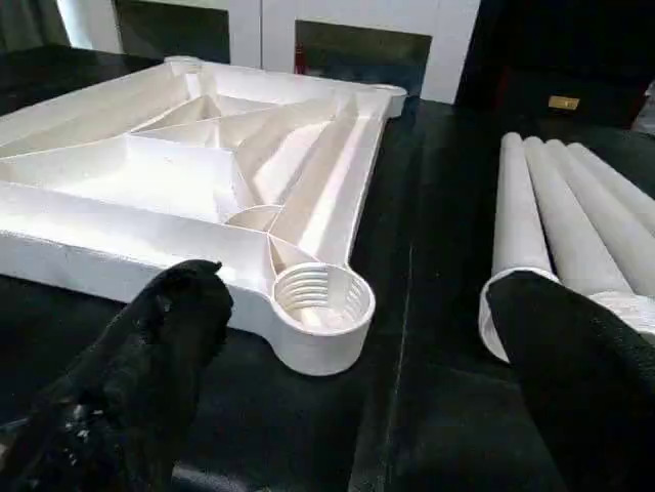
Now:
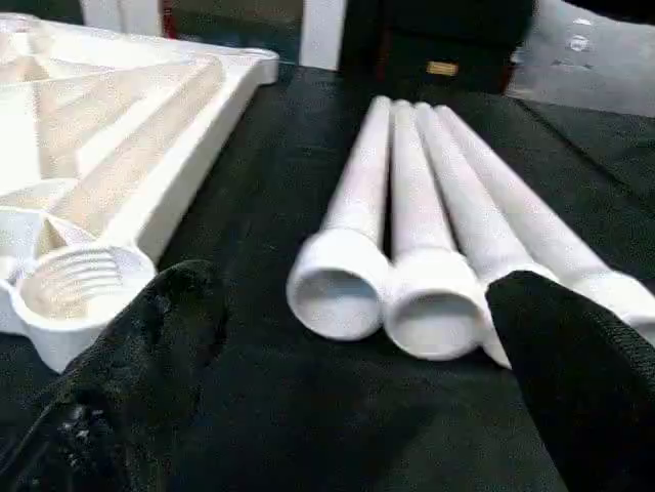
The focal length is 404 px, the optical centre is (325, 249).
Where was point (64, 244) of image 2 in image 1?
[281, 259]
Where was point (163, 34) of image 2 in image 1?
[294, 70]
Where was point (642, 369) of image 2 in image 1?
on the gripper
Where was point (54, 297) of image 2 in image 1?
[285, 305]
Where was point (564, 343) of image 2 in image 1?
on the gripper
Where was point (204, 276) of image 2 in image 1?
on the gripper
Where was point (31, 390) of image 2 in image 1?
[270, 380]
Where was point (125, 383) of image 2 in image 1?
on the gripper
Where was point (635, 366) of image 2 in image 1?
on the gripper
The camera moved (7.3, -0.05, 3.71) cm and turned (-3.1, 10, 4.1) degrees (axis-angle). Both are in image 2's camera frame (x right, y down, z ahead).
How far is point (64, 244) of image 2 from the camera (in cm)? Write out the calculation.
Same point in image 1: (281, 259)
Lens distortion: small
With the camera's turn undone = (281, 259) rotated by (3.1, -10, -4.1) degrees = (208, 243)
Parallax in x = 208 − 64 = 144 px
Pixels from centre = 208 − 325 = -117 px
Depth = (focal length × move right − pixels from centre × move ahead) ÷ parallax = (404 × 7.3 − (-117) × 3.71) ÷ 144 = (2949.2 − (-434.07)) ÷ 144 = 3383.27 ÷ 144 = 23.5 cm
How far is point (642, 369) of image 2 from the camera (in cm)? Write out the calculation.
Same point in image 1: it moves with the camera, so can't triangulate
Estimated depth ≈ 6.2 cm
